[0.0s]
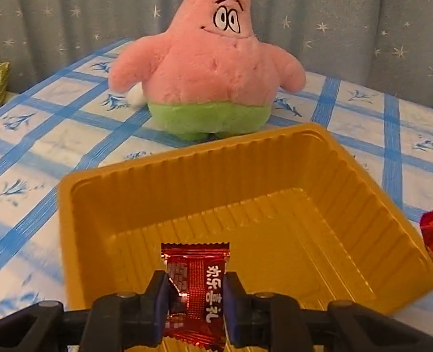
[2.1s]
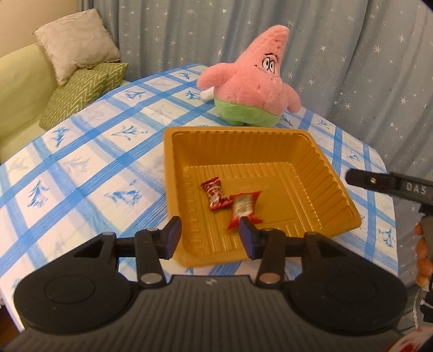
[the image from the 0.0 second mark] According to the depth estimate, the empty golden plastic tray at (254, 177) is 367 mm from the camera.
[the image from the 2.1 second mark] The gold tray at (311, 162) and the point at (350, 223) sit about 141 mm from each other.
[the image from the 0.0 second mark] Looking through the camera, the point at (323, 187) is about 360 mm away.
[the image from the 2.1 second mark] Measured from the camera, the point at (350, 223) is 234 mm away.
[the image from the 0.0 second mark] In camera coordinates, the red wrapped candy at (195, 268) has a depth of 157 mm.
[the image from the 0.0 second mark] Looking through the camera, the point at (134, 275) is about 304 mm away.
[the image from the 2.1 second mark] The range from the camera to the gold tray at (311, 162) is 341 mm.
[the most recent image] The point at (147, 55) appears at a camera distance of 919 mm.
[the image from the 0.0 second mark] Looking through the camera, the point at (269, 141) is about 356 mm away.
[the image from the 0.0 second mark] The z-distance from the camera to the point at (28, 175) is 400 mm.
